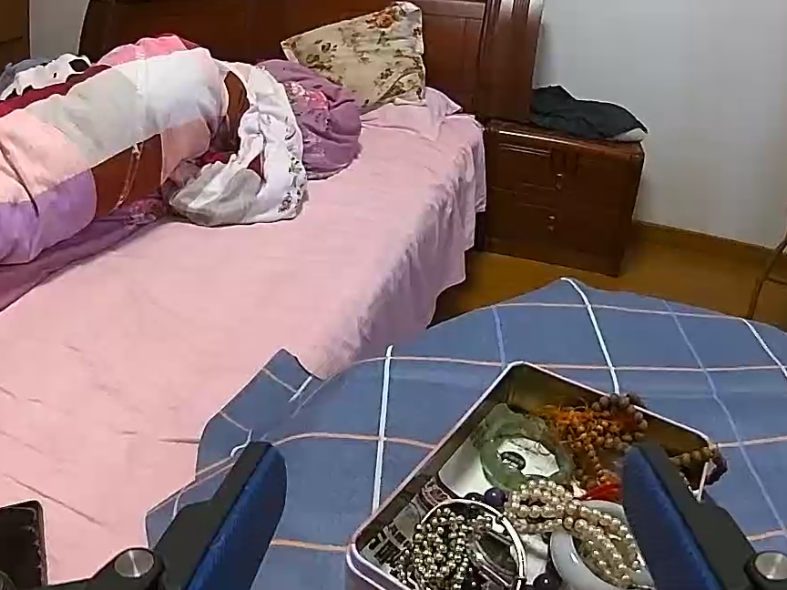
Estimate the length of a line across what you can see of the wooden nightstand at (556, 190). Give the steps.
Real size ≈ 44.7 cm
Edge pixels: (545, 260), (566, 134)
Size in the image = √((566 - 545)² + (260 - 134)²) = 128 px
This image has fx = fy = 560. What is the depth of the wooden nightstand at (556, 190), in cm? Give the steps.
Depth = focal length × real size / size in the image = 560 × 44.7 / 128 = 195.6 cm
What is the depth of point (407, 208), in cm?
113.9
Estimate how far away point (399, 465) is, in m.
0.342
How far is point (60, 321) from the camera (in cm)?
65.5
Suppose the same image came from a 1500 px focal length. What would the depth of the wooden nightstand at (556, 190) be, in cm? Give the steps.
Depth = focal length × real size / size in the image = 1500 × 44.7 / 128 = 523.8 cm
